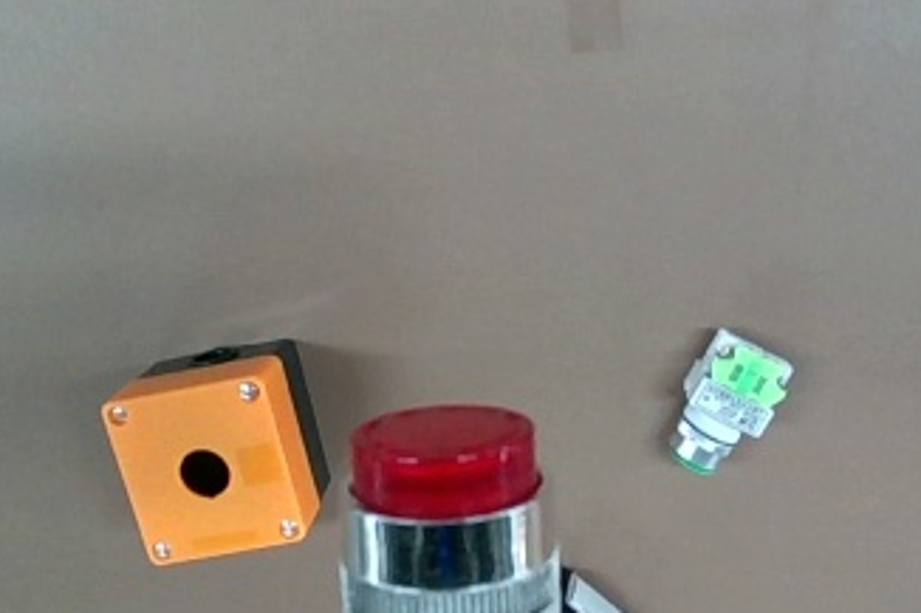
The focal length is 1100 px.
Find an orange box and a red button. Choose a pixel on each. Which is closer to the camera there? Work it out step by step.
Orange box: at (216, 430), depth ≈ 46.0 cm
Red button: at (433, 464), depth ≈ 12.6 cm
Depths: 12.6 < 46.0
Answer: red button
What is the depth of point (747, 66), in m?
0.477
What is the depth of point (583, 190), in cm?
49.3
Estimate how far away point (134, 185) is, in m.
0.492
